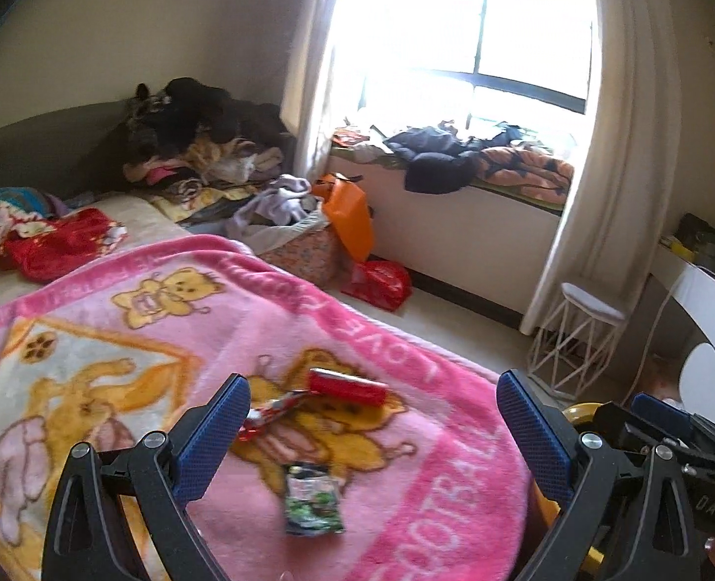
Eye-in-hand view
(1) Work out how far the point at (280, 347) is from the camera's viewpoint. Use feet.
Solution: 1.3
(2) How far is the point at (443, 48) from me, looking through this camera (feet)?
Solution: 5.6
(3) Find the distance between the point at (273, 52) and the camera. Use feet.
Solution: 5.9
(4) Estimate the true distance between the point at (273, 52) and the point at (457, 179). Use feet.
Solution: 6.1
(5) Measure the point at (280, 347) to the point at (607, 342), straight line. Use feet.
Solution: 4.1
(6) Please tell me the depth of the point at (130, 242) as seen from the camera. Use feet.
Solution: 2.3
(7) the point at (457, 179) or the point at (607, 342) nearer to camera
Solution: point at (607, 342)
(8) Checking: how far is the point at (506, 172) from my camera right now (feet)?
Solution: 4.1
